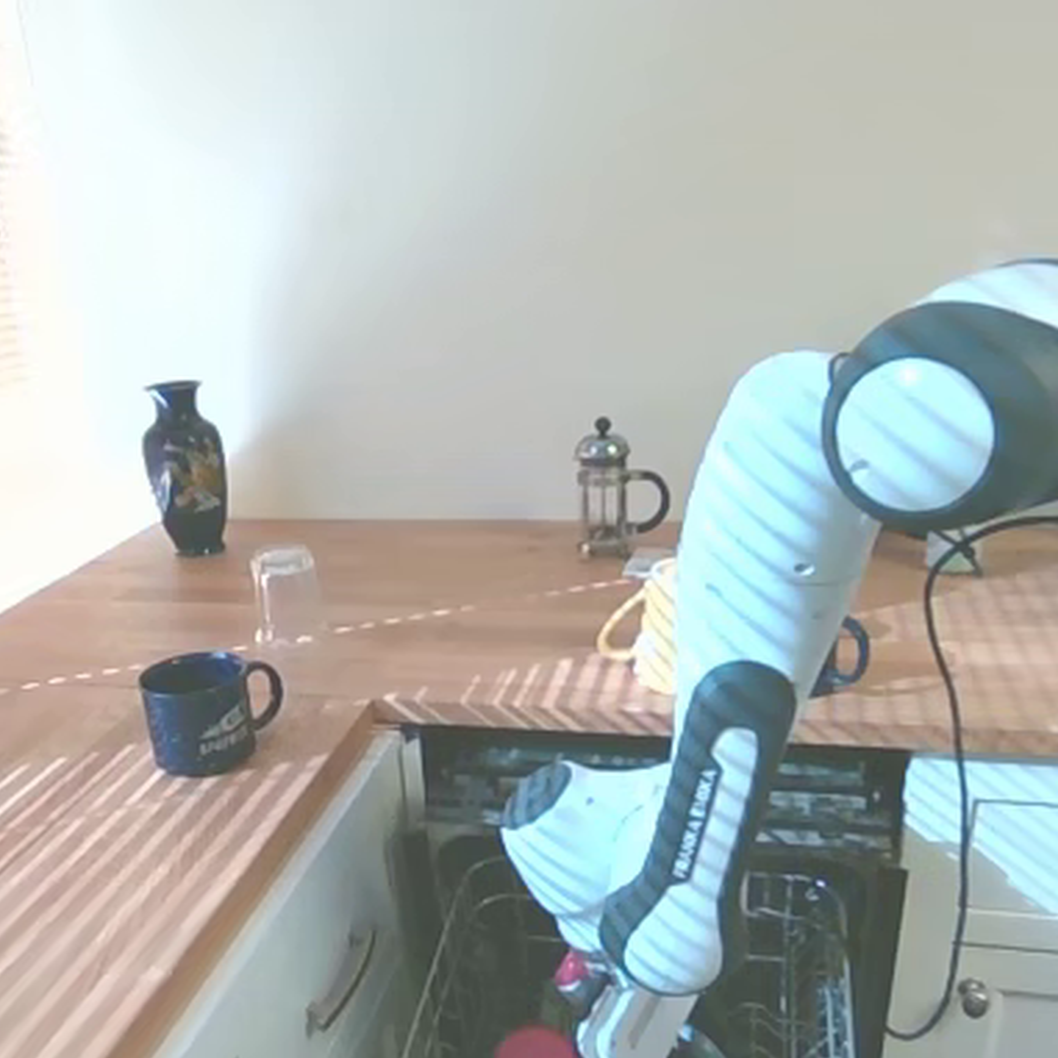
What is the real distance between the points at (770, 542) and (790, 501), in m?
0.027
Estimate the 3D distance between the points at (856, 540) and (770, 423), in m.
0.086
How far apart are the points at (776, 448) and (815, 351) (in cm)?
6.2
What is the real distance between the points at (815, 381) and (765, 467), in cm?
5.2
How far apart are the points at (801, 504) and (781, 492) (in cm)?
1.2
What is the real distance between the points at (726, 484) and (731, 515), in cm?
1.8
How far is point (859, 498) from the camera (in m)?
0.618
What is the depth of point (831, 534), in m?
0.626
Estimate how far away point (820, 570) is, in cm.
63.8
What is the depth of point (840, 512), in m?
0.619
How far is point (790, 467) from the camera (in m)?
0.612
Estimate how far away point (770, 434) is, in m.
0.614
